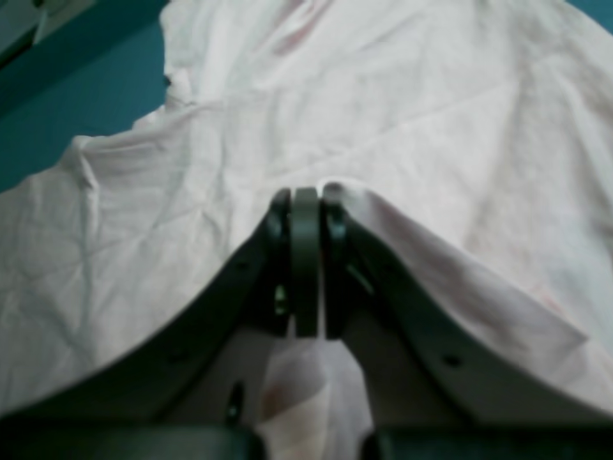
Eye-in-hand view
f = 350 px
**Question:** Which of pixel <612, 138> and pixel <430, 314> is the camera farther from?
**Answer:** pixel <612, 138>

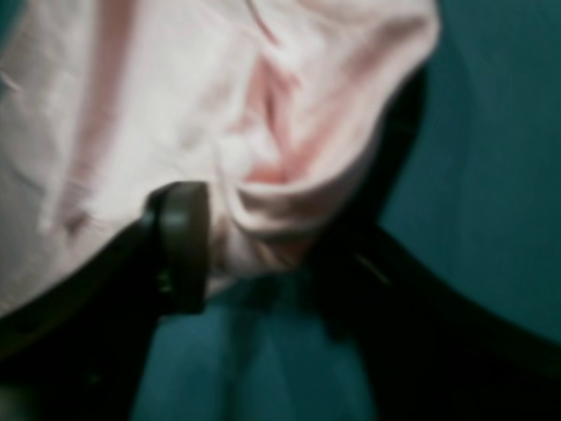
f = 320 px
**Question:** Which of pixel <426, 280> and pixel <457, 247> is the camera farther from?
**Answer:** pixel <457, 247>

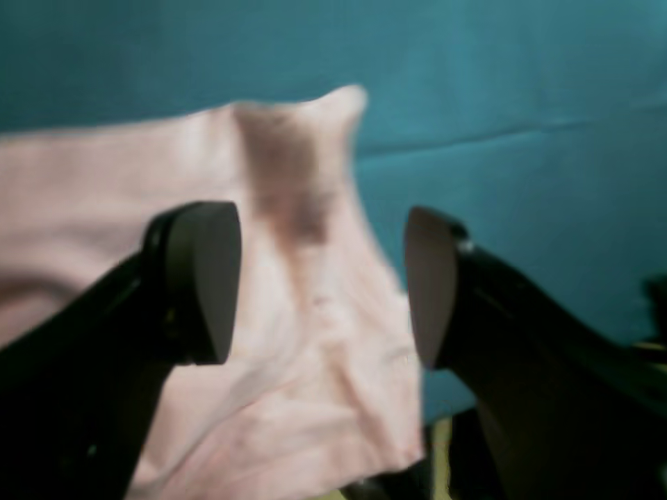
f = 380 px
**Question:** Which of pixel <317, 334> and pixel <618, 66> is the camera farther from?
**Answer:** pixel <618, 66>

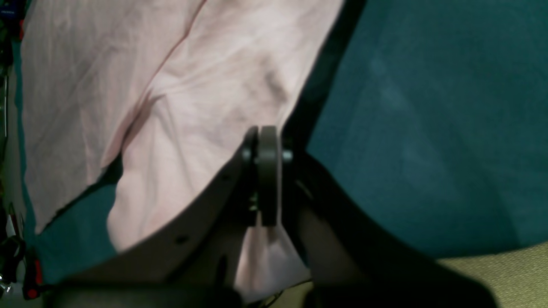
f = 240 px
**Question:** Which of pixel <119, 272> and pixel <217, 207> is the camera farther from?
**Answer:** pixel <217, 207>

